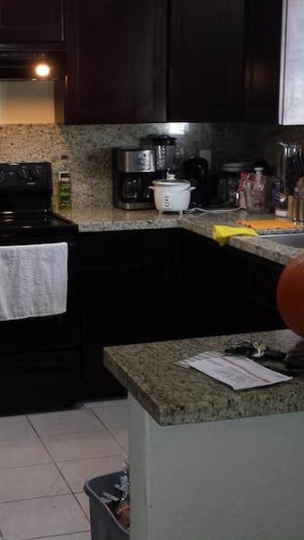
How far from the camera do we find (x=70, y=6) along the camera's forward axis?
4.37 m

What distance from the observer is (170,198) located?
4.51 metres

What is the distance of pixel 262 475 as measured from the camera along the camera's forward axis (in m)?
2.01

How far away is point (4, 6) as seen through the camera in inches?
168

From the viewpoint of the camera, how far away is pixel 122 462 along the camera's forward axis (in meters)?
3.65

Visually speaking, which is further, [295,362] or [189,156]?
[189,156]

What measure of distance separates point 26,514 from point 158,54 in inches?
98.0

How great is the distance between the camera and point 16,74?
14.5 ft

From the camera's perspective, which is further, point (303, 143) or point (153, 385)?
point (303, 143)

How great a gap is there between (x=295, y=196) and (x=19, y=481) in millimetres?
1877

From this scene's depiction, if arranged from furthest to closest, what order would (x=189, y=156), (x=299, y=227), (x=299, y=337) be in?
(x=189, y=156)
(x=299, y=227)
(x=299, y=337)

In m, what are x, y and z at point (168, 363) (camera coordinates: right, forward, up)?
(0.04, 2.06, -0.22)

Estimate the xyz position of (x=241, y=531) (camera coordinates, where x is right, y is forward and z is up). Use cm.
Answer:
(20, 202, -60)

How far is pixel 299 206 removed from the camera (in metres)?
4.20

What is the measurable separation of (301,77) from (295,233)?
2.53 ft

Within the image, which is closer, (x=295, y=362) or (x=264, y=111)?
(x=295, y=362)

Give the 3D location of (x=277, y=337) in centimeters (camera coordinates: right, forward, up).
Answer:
(33, 231, -18)

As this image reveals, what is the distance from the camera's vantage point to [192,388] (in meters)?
1.88

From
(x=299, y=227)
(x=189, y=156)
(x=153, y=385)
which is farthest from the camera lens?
(x=189, y=156)

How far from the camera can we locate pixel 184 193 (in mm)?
4528

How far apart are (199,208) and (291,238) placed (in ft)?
2.36

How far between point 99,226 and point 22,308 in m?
0.55

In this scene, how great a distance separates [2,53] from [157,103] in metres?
0.85
